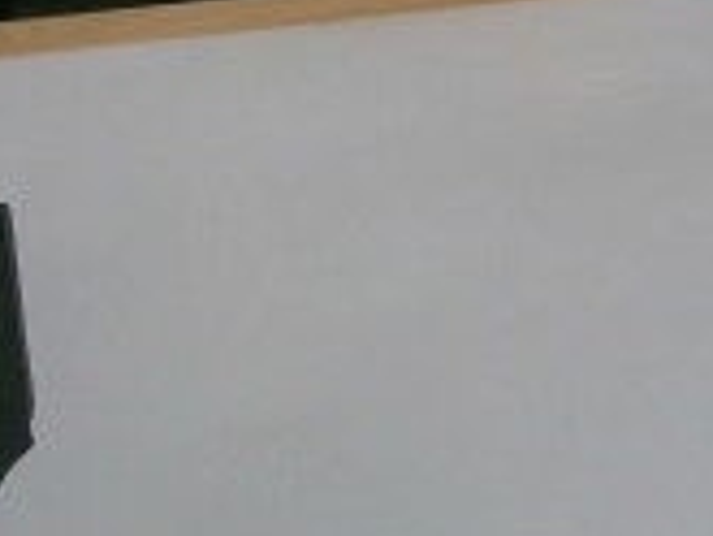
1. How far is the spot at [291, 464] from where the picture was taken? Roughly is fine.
Looks like 0.24 metres.
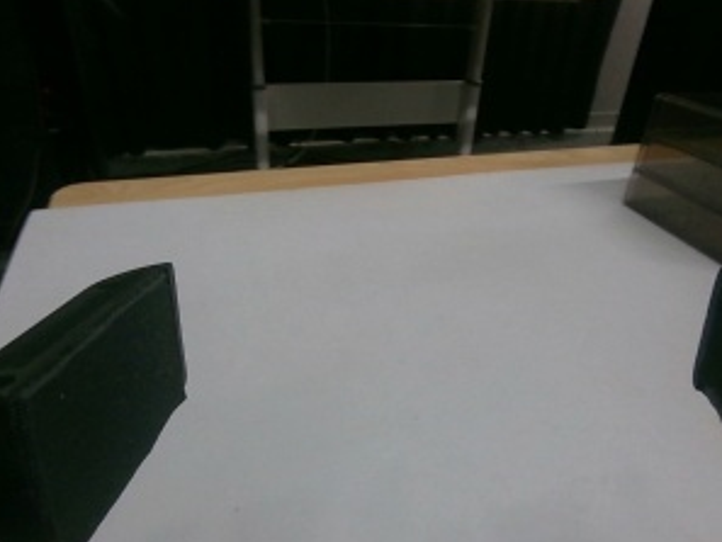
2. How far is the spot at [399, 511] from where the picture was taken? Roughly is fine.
Looks like 0.21 metres.
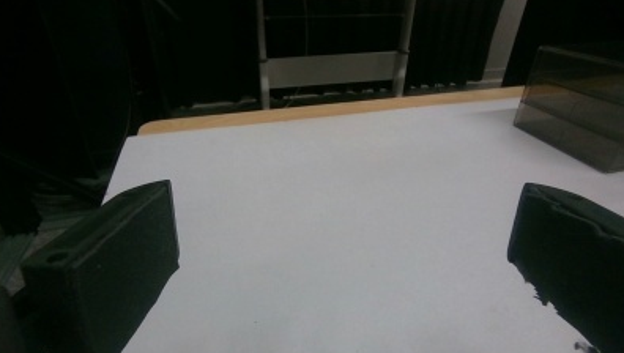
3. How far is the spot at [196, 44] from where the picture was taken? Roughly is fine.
Looks like 1.92 metres.
